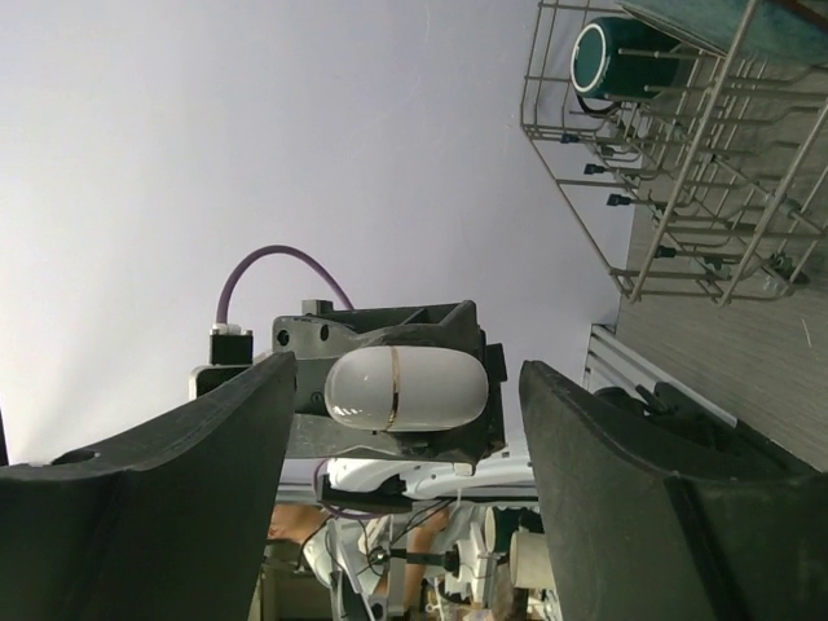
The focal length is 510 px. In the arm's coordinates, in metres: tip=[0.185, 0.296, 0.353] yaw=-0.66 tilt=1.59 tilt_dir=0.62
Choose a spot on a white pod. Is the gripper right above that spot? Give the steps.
White pod: at (381, 388)
Where the gripper would land: right of the picture
Error right in the picture: about 0.009 m, ignoring height (the point only appears left of the landing spot because of the viewpoint)
Error up in the picture: about -0.018 m
Picture right, in the arm's axes = (cos(yaw), sin(yaw)) = (cos(-0.66), sin(-0.66)) = (0.790, -0.613)
Picture up, in the arm's axes = (-sin(yaw), cos(yaw)) = (0.613, 0.790)
Move = error right * picture right + error up * picture up = 0.009 * (0.790, -0.613) + (-0.018) * (0.613, 0.790) = (-0.004, -0.020) m
Target = tip + move = (0.185, 0.296) + (-0.004, -0.020) = (0.181, 0.276) m
Length of the move = sqrt((-0.004)^2 + (-0.020)^2) = 0.02040 m
Lined up (within 0.02 m)? 0.02040 >= 0.02, so no
